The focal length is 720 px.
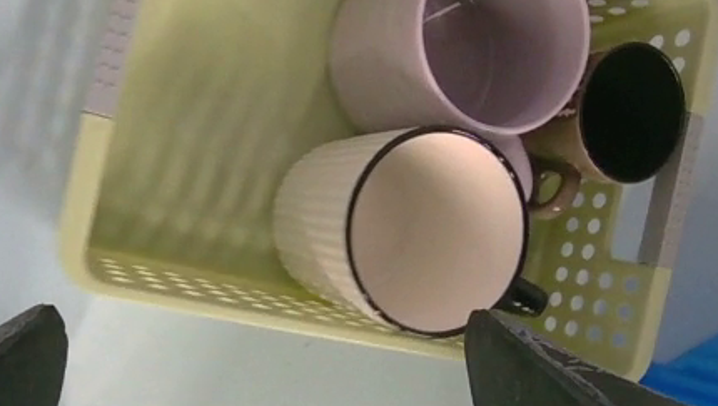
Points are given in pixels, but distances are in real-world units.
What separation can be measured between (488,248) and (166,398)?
175mm

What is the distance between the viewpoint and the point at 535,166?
386 mm

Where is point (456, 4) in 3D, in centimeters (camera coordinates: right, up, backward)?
(5.2, 10.9, -41.3)

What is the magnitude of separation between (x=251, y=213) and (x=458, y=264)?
11.1cm

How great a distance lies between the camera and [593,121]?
14.84 inches

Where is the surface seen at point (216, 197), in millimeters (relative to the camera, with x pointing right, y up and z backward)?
(-73, 2, -360)

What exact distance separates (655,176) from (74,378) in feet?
1.030

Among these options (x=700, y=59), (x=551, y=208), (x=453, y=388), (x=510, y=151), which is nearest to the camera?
(x=510, y=151)

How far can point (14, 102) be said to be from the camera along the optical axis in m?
0.318

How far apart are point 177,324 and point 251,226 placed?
0.206 feet

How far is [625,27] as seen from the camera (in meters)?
0.429

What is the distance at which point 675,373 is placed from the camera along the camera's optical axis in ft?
1.532

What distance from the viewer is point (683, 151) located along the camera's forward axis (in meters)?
0.388

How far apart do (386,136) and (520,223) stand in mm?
74

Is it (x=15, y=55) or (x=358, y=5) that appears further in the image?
(x=358, y=5)

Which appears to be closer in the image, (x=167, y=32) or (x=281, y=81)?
(x=167, y=32)

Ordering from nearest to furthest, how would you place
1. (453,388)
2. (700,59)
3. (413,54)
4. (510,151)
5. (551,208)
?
1. (413,54)
2. (510,151)
3. (551,208)
4. (700,59)
5. (453,388)

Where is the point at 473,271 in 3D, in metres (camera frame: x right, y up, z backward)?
(0.049, -0.030, -0.323)

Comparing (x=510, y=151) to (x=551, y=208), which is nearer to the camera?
(x=510, y=151)

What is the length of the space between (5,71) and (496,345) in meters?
0.276

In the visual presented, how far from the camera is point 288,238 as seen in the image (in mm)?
350

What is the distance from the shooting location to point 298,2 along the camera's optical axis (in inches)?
14.91

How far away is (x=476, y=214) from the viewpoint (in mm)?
323
